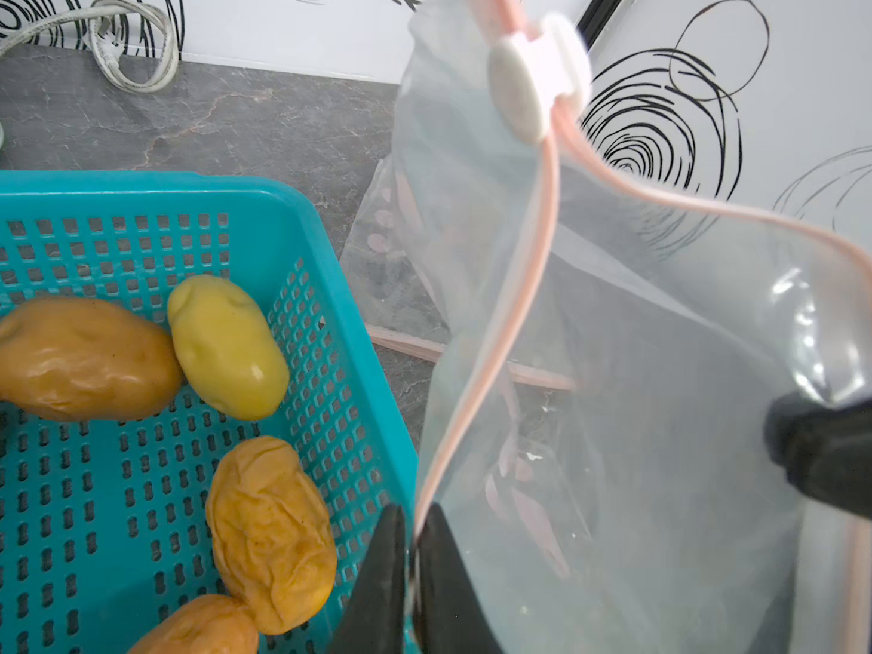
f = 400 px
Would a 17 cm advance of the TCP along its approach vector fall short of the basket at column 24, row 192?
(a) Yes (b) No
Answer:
(b)
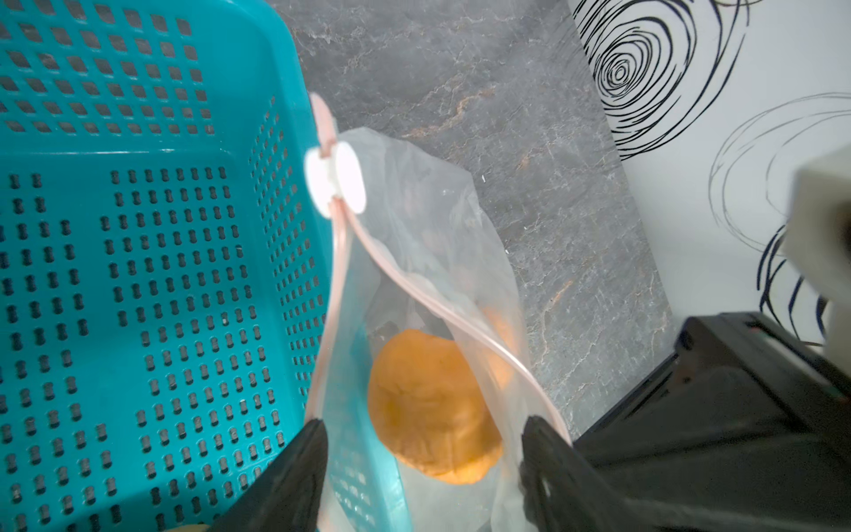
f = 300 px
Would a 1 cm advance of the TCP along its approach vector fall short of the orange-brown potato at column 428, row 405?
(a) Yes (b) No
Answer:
(a)
